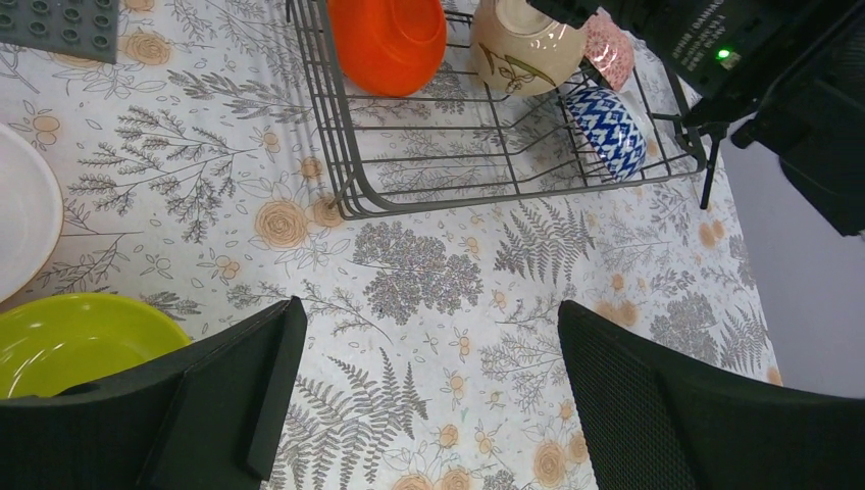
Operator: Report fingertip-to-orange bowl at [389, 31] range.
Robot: 0.276 m
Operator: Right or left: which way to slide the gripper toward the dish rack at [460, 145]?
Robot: right
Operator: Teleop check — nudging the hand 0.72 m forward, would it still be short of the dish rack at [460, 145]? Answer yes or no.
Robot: no
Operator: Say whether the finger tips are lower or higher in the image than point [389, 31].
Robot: lower
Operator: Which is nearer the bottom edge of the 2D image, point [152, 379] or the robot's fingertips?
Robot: point [152, 379]
